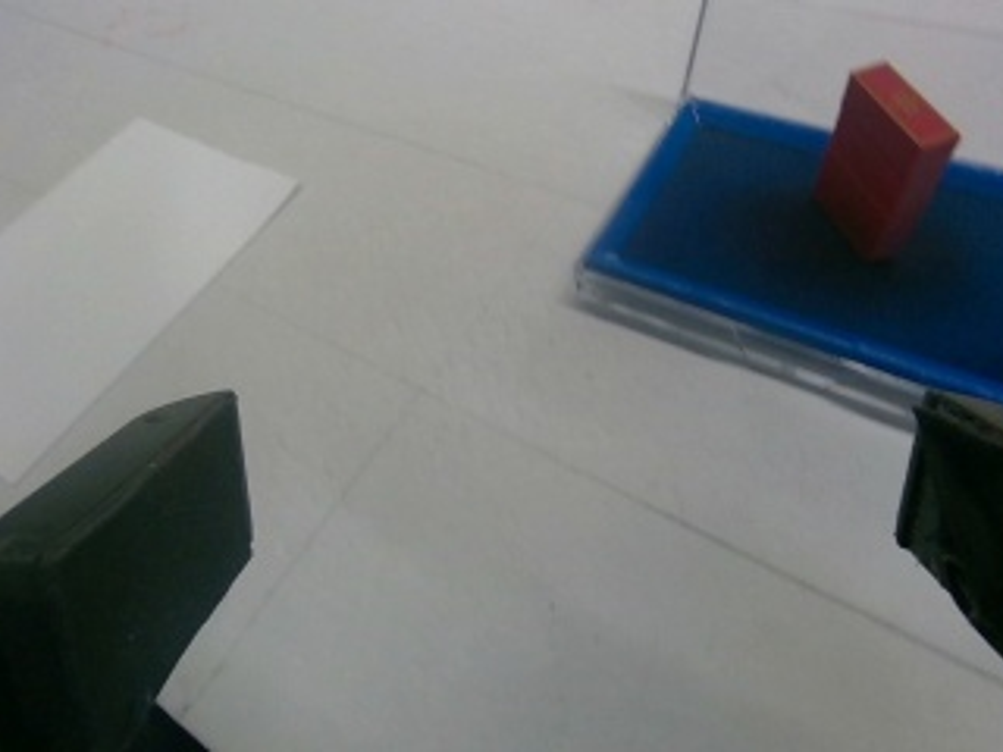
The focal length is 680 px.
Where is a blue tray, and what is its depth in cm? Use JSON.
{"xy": [970, 318], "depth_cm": 18.3}
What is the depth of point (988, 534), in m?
0.078
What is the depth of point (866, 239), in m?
0.192
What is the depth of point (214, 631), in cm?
18.1
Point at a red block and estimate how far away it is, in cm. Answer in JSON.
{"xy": [891, 145], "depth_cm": 17.0}
